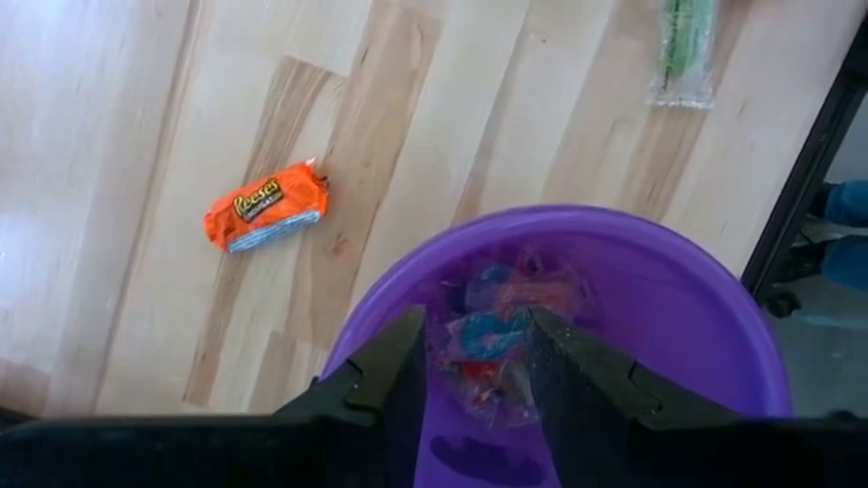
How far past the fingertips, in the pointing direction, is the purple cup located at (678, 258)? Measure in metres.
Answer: ~0.036 metres
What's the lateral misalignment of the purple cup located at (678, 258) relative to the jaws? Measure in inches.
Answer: 2.7 inches to the right
